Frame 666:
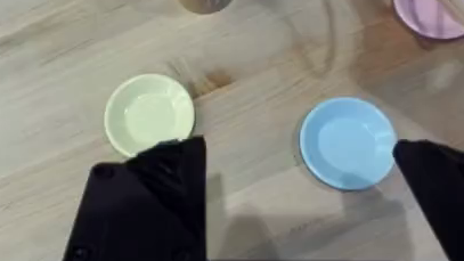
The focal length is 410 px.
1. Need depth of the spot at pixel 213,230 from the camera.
About 34.6 centimeters.
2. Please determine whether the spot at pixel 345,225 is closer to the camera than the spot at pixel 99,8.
Yes.
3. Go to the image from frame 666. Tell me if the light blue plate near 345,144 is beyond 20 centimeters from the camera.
Yes.
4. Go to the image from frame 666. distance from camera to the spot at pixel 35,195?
About 35.3 centimeters.
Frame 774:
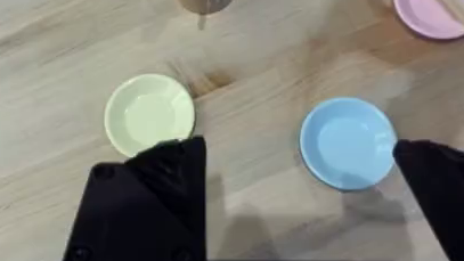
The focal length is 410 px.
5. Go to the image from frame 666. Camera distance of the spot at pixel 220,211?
About 34.9 centimeters.
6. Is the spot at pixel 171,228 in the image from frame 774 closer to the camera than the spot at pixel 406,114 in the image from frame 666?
Yes.
